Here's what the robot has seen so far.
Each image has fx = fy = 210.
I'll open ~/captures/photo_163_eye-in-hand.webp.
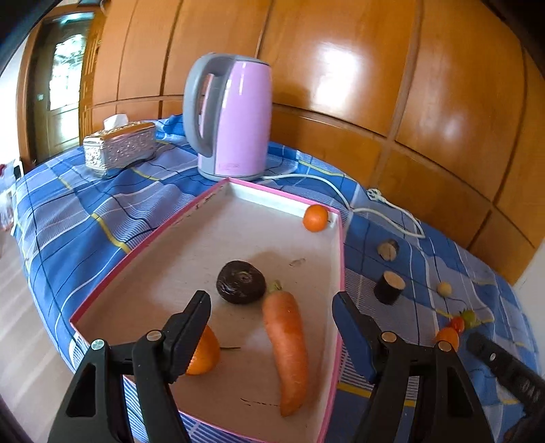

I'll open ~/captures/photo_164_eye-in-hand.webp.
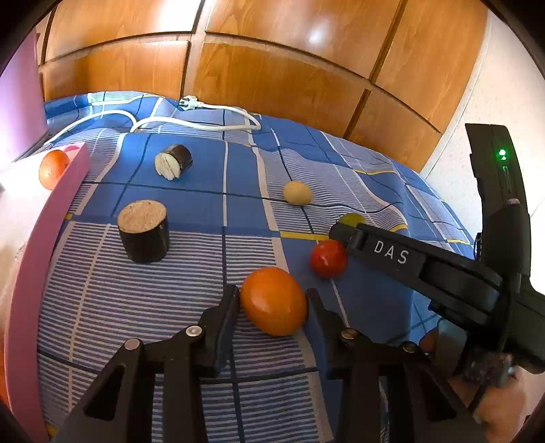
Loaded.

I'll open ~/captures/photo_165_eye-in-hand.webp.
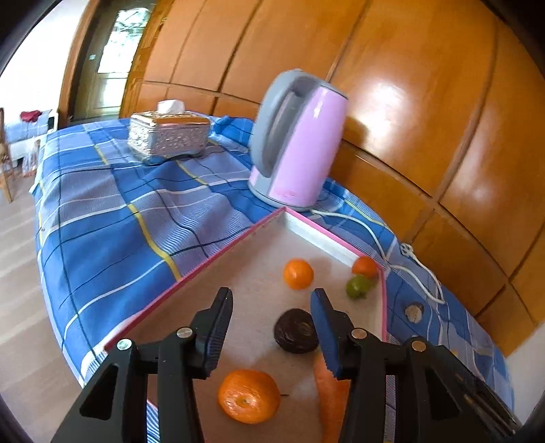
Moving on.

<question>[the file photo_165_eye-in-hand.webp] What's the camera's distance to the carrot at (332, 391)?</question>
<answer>That's 121 mm.</answer>
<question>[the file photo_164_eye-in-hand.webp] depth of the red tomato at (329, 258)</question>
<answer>142 mm, roughly.</answer>
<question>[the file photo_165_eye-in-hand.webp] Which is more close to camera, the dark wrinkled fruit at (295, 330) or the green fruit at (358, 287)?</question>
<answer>The dark wrinkled fruit sits closer.</answer>
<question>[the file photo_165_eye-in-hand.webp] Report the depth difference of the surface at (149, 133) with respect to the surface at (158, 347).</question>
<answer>The surface at (149, 133) is farther by 248 mm.</answer>
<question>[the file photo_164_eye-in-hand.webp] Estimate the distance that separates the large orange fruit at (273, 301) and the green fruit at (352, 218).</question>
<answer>Close to 116 mm.</answer>
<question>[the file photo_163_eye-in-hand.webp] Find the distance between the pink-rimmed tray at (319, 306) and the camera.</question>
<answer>The camera is 193 mm from the pink-rimmed tray at (319, 306).</answer>
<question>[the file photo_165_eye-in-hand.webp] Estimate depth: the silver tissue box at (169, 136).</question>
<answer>Depth: 351 mm.</answer>
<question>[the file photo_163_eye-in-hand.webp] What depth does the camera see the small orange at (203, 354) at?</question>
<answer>The depth is 108 mm.</answer>
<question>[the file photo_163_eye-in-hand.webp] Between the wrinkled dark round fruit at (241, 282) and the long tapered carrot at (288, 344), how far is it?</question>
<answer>Just about 66 mm.</answer>
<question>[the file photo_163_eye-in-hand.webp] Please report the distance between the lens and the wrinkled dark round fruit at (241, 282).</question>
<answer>I'd estimate 173 mm.</answer>
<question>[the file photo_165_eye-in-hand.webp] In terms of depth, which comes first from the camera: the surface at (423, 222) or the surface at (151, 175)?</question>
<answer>That's the surface at (151, 175).</answer>
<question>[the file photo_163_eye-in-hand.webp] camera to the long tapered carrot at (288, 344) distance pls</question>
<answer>Maybe 133 mm.</answer>
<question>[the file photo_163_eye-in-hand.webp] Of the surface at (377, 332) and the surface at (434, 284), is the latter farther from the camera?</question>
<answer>Yes</answer>
